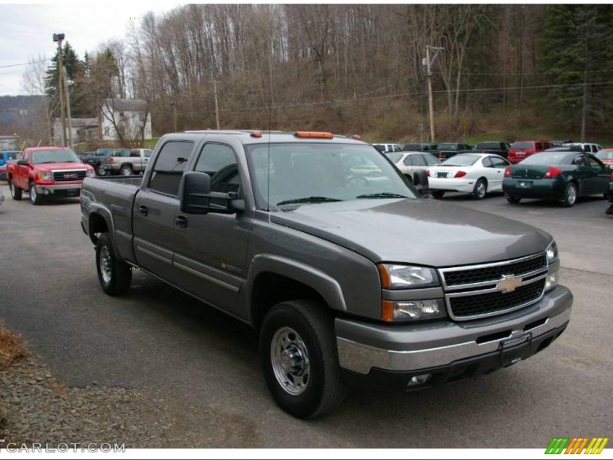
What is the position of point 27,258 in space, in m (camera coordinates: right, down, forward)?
(-4.99, 0.51, 10.06)

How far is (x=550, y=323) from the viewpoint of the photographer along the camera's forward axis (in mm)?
3996

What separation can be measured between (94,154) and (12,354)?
4043cm

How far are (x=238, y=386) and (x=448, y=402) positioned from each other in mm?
1616

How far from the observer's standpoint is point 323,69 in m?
14.4

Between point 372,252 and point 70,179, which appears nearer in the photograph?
point 372,252

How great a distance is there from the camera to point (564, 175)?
16.1 m

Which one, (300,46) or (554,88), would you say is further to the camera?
(554,88)

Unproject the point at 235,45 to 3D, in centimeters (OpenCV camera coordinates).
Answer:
(-107, -280, 857)

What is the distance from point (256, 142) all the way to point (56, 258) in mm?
6581

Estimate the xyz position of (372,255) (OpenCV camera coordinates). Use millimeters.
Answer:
(398, 155, 3418)

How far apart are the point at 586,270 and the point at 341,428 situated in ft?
20.1

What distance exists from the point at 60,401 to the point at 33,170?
730 inches

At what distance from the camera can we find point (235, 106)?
900 centimetres

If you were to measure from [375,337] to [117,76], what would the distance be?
20705mm

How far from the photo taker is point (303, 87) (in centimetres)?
1026

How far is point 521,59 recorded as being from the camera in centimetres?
6836

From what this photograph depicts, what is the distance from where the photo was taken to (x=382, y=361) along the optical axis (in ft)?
10.9

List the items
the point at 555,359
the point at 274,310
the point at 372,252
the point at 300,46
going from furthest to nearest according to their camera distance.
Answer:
1. the point at 300,46
2. the point at 555,359
3. the point at 274,310
4. the point at 372,252

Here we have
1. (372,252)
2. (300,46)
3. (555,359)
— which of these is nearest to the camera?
(372,252)

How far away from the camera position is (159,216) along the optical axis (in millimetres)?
5706

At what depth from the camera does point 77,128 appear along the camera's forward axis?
233 ft

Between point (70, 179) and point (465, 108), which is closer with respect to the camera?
point (70, 179)
